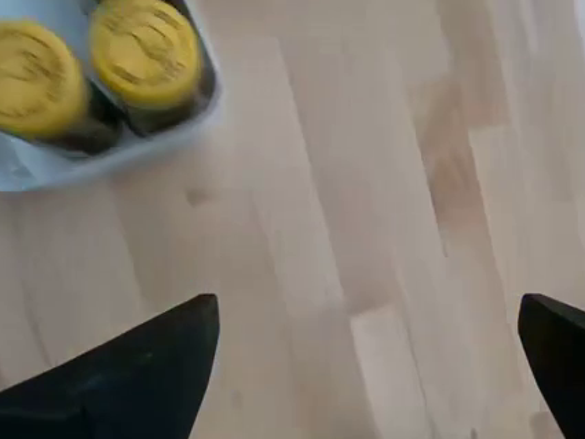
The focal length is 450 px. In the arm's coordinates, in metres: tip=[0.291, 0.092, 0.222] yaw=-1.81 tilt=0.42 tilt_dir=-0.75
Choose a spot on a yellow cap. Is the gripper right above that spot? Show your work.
Yellow cap: at (145, 41)
Where the gripper would land: (276, 266)
Offset right in the picture ~ -0.072 m
Offset up in the picture ~ 0.109 m
Picture right, in the arm's axes = (cos(yaw), sin(yaw)) = (cos(-1.81), sin(-1.81)) = (-0.237, -0.972)
Picture up, in the arm's axes = (-sin(yaw), cos(yaw)) = (0.972, -0.237)
Move = offset right * picture right + offset up * picture up = -0.072 * (-0.237, -0.972) + 0.109 * (0.972, -0.237) = (0.123, 0.044) m
Goal = tip + move = (0.291, 0.092) + (0.123, 0.044) = (0.414, 0.136) m
Distance to move = sqrt(0.123**2 + 0.044**2) = 0.131 m
Lined up (within 0.02 m)? 0.131 >= 0.02, so no
